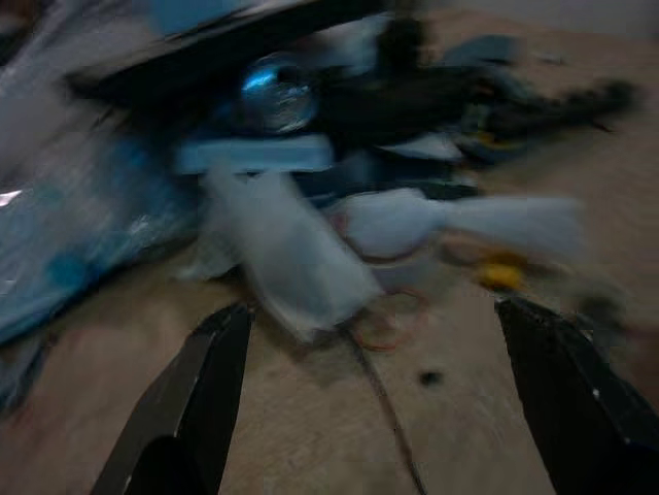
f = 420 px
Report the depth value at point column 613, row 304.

9.7 inches.

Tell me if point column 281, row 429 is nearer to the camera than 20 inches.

Yep.

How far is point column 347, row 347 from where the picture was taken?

9.4 inches.

